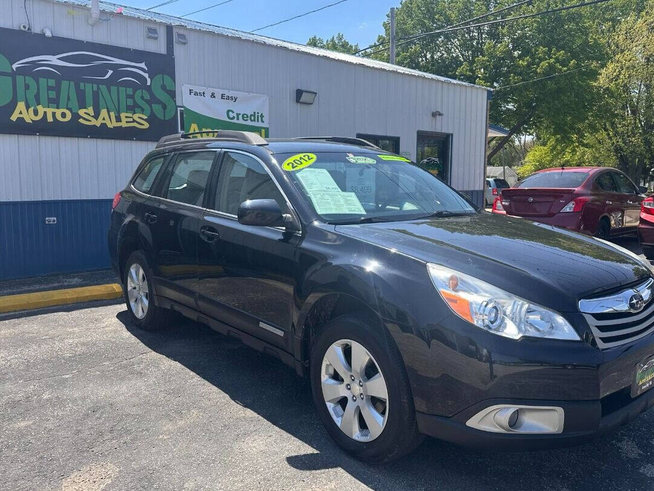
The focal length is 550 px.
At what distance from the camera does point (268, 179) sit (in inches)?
144

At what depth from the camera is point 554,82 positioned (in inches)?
1032

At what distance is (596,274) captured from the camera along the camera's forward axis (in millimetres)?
2723

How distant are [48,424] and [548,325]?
2.90m

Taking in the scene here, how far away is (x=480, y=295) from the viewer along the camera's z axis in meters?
2.49

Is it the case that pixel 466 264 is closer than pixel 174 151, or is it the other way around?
pixel 466 264

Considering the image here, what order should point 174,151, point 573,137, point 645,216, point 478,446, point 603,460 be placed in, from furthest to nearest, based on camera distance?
point 573,137
point 645,216
point 174,151
point 603,460
point 478,446

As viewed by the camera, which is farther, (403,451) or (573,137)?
(573,137)

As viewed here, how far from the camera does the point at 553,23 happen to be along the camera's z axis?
86.9 feet

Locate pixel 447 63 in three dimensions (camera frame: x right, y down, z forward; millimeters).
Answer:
(6606, -9952, 29976)

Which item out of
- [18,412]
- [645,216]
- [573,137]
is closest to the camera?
[18,412]

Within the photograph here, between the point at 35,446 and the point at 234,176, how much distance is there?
2068mm

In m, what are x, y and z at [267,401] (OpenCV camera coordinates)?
(-0.39, 1.02, 3.68)

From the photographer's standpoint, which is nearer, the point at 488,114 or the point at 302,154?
the point at 302,154

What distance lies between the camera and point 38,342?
4.98 meters

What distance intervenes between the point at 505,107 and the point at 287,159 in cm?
2732

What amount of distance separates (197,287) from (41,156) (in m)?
4.69

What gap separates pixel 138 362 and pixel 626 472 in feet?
11.2

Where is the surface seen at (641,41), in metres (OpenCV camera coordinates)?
(16.48, -10.70, 28.45)

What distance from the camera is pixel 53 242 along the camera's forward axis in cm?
771

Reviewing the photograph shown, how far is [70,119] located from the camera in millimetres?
7663

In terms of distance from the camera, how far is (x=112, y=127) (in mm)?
8084

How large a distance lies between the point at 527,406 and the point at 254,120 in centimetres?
813
